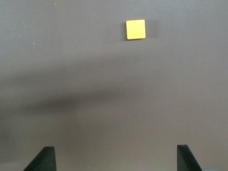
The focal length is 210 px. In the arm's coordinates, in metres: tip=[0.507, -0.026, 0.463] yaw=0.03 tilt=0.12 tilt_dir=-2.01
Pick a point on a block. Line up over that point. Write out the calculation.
Block: pixel (135, 29)
Spot straight below the gripper: (133, 58)
Error right in the picture ≈ 0.008 m
Error up in the picture ≈ 0.086 m
Picture right, in the arm's axes = (cos(yaw), sin(yaw)) = (cos(0.03), sin(0.03)) = (1.000, 0.030)
Picture up, in the arm's axes = (-sin(yaw), cos(yaw)) = (-0.030, 1.000)
Move = error right × picture right + error up × picture up = 0.008 × (1.000, 0.030) + 0.086 × (-0.030, 1.000) = (0.005, 0.086) m
Goal = tip + move = (0.507, -0.026) + (0.005, 0.086) = (0.512, 0.060) m
Length of the move = √(0.005² + 0.086²) = 0.086 m
Already lined up (within 0.02 m)? 0.086 ≥ 0.02, so no
